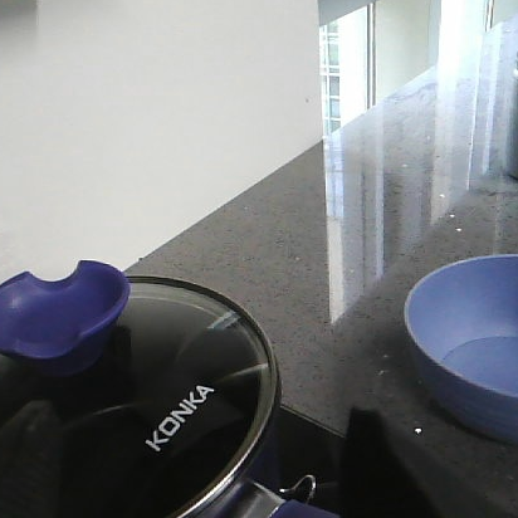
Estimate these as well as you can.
Would the lid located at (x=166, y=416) mostly fit inside a crop of the image's left half?
Yes.
Tapping the bowl located at (x=507, y=328) on its right edge sends it which way, away from the centre or toward the centre of the image?
Toward the centre.
